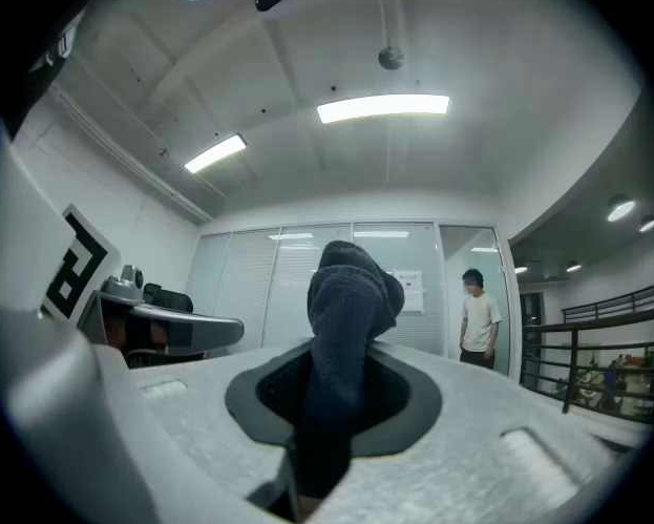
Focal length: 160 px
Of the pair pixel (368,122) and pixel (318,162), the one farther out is pixel (318,162).
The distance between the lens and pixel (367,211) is 6.7 ft.
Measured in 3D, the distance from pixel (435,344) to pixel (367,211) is 6.0 ft.
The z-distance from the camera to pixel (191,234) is 8.9 ft.
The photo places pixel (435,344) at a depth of 4.6 ft.
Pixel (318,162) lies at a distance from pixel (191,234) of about 9.5 ft.
